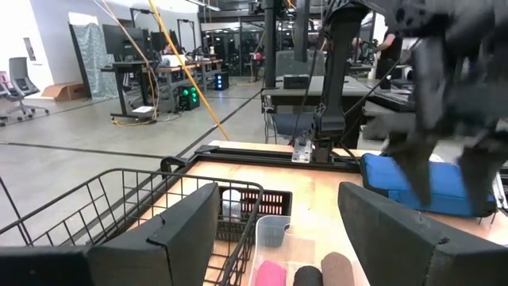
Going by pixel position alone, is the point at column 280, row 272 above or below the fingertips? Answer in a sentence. The point at column 280, row 272 appears below the fingertips in the image.
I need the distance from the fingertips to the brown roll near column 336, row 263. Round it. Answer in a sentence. Measured from the fingertips, the brown roll near column 336, row 263 is 28 cm away.
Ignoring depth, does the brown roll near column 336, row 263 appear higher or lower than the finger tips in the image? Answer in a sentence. In the image, the brown roll near column 336, row 263 appears lower than the finger tips.
